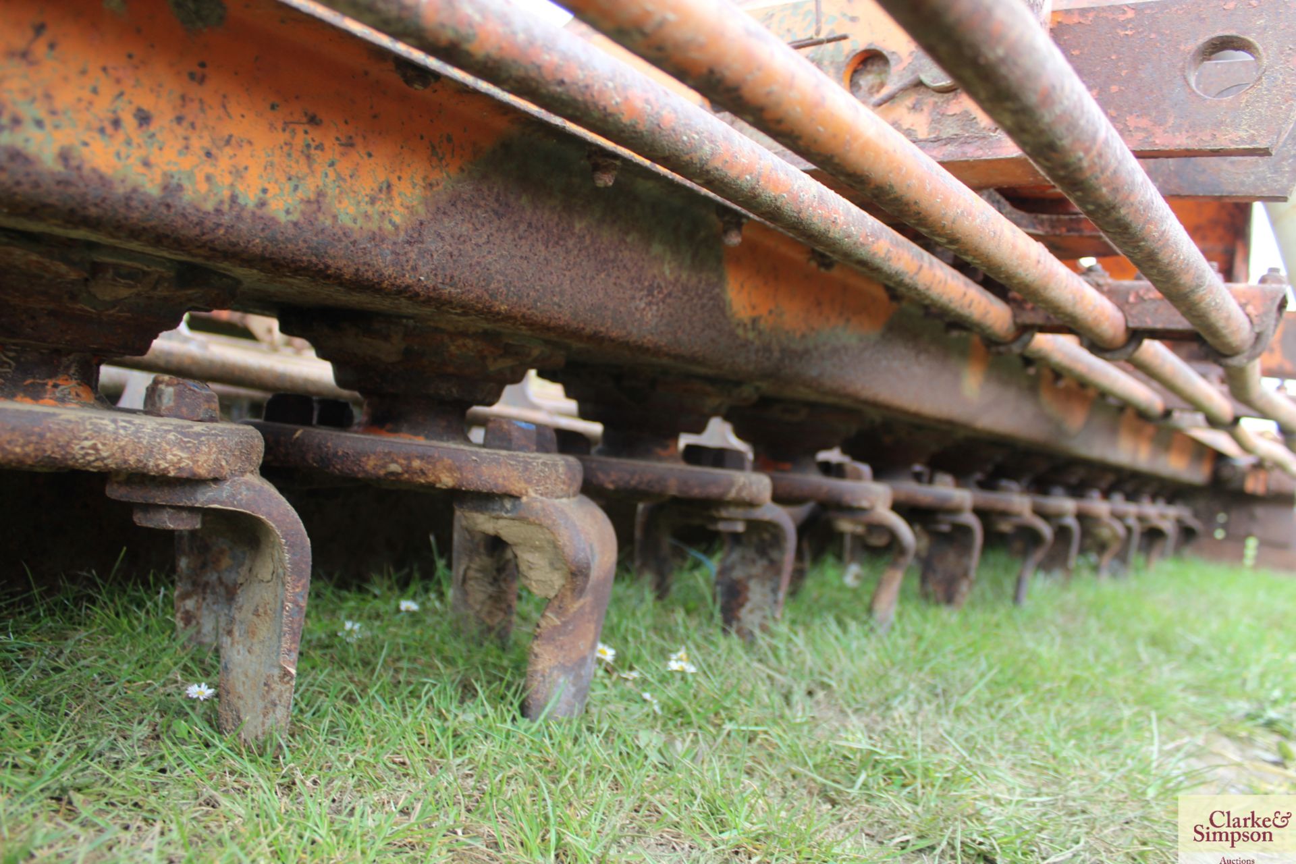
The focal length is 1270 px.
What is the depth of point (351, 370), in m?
0.71
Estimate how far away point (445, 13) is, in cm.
45.6
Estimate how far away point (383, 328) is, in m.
0.67
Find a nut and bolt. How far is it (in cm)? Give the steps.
Location: (177, 408)
Opposite edges: (166, 530), (184, 379)
Apparent size = √((184 − 166)² + (530 − 379)²) = 152 px
True size ≈ 7.0 cm
Distance = focal length × true size ÷ apparent size = 1270 × 7.0 ÷ 152 = 58.5 cm
